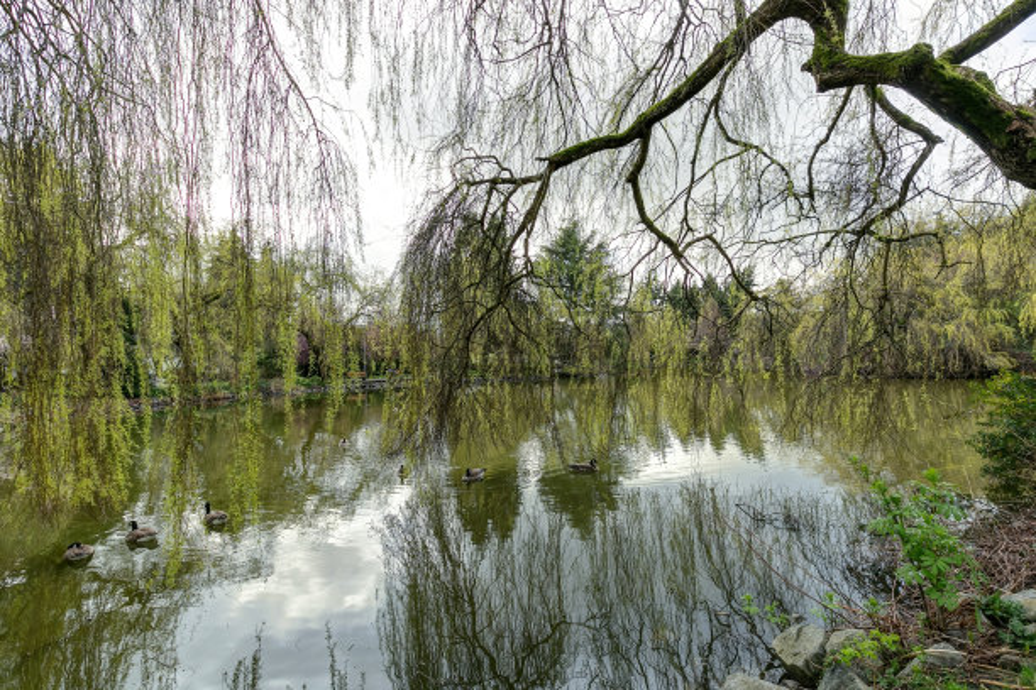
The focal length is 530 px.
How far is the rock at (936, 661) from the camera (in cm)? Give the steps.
Endpoints: (897, 675), (966, 660)
Actual size ≈ 24.2 cm
Size in the image = sqrt((966 - 897)^2 + (675 - 660)^2) = 71 px
Depth = focal length * actual size / size in the image = 530 * 24.2 / 71 = 180.6 cm
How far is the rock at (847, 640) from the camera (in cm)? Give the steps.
Endpoints: (825, 652), (867, 631)
Actual size ≈ 19.7 cm
Size in the image = sqrt((867 - 825)^2 + (652 - 631)^2) = 47 px
Depth = focal length * actual size / size in the image = 530 * 19.7 / 47 = 222.1 cm
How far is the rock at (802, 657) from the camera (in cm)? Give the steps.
Endpoints: (802, 622), (803, 683)
Actual size ≈ 28.4 cm
Size in the image = sqrt((803 - 802)^2 + (683 - 622)^2) = 61 px
Depth = focal length * actual size / size in the image = 530 * 28.4 / 61 = 246.8 cm
